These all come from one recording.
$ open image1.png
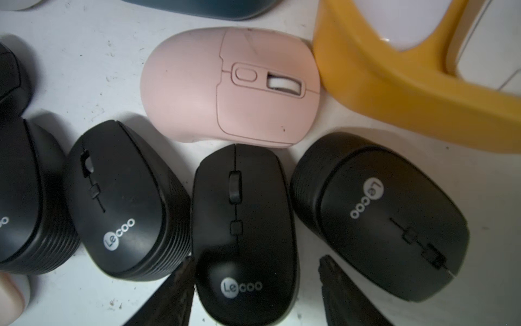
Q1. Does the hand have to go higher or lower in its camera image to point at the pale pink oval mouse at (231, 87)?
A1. up

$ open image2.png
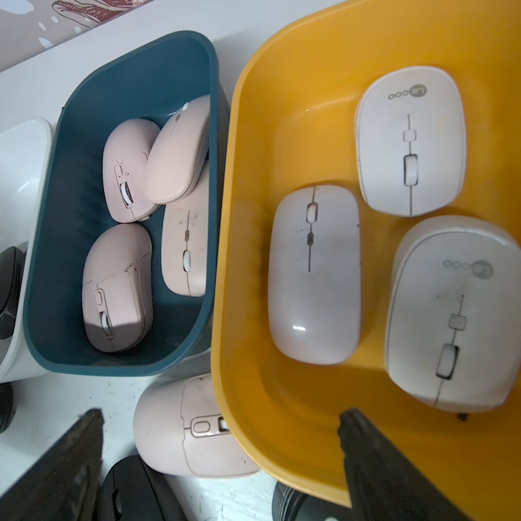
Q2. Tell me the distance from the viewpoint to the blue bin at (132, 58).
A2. 25.5 centimeters

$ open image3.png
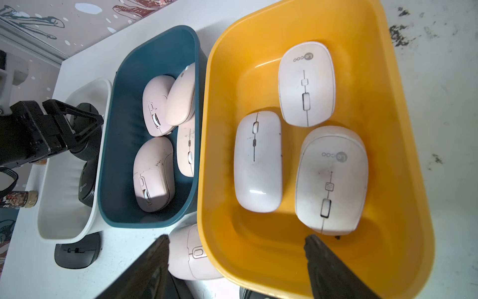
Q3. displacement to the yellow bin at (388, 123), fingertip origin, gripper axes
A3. right: 11.4 centimeters, up: 4.6 centimeters, forward: 6.0 centimeters

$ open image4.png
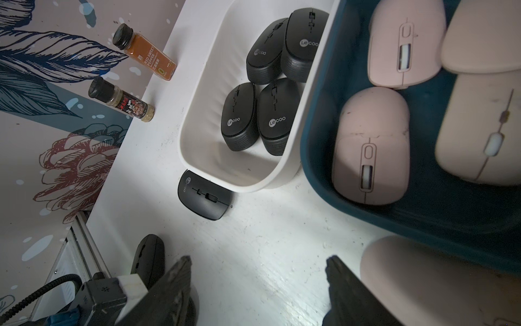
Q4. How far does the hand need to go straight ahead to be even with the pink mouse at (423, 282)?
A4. 1.3 centimeters

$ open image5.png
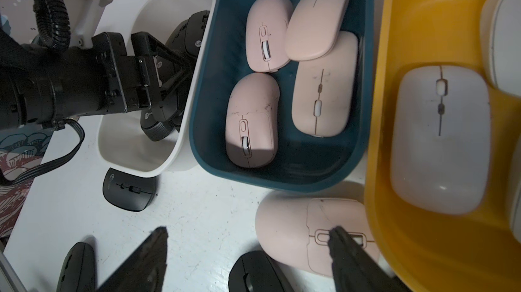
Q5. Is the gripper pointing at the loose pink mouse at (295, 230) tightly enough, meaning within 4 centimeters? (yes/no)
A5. no

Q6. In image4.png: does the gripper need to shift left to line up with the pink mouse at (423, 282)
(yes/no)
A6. no

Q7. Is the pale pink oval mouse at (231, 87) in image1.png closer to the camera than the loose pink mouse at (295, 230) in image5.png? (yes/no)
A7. yes

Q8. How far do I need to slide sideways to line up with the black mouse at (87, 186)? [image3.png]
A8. left: 26.6 centimeters

